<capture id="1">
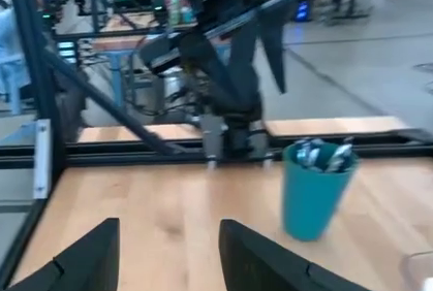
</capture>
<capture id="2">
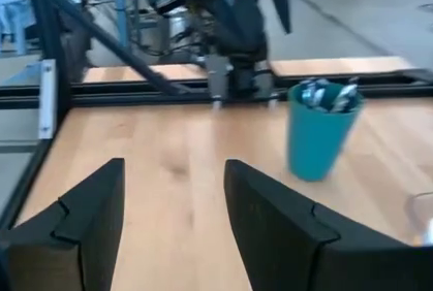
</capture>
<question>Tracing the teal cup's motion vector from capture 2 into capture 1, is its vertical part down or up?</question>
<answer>down</answer>
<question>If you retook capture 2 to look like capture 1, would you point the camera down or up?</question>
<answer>up</answer>
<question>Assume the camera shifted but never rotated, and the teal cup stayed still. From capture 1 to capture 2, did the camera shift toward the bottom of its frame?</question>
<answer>yes</answer>
